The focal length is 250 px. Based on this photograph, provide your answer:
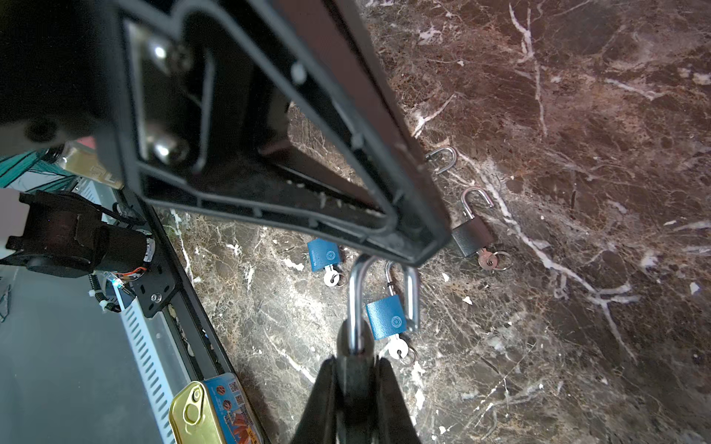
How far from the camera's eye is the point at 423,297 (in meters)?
0.257

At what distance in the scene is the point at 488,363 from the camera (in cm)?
22.7

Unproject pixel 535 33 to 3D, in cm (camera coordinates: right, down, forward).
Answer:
(20.6, -20.9, 28.1)

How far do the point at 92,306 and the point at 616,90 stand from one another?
30.03 inches

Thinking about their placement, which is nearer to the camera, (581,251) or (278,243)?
(581,251)

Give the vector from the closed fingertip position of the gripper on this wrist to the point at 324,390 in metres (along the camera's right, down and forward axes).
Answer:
(-0.007, -0.007, -0.021)

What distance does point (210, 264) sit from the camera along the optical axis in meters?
0.361

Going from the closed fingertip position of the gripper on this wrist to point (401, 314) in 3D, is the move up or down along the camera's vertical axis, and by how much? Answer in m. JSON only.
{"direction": "down", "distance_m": 0.028}

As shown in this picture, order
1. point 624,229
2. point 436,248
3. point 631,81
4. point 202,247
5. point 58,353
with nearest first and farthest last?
point 436,248 < point 624,229 < point 631,81 < point 202,247 < point 58,353

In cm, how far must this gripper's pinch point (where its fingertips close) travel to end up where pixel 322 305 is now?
20.3

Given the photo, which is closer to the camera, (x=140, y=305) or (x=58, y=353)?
(x=140, y=305)

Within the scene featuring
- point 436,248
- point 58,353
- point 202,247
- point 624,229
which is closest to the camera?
point 436,248

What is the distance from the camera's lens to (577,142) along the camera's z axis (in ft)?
0.798

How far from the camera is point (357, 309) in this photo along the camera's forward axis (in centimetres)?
8.0

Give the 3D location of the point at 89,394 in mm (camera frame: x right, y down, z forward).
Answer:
(-402, 234, 378)

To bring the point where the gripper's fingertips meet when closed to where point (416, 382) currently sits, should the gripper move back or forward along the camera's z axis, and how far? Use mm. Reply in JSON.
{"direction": "forward", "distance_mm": 148}

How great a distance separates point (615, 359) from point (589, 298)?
0.150ft

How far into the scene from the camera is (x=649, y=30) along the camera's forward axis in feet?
0.803

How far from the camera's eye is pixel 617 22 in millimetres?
255

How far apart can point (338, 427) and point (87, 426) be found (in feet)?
1.738

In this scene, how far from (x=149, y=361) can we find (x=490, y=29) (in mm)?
609

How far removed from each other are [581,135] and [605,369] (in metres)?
0.198

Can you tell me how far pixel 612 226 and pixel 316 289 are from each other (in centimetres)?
29.3

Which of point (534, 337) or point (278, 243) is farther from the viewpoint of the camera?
point (278, 243)

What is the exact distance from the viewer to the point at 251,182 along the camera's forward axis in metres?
0.069

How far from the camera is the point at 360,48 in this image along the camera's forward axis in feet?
0.180

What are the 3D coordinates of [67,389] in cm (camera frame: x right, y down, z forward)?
(-45.6, 23.7, 39.6)
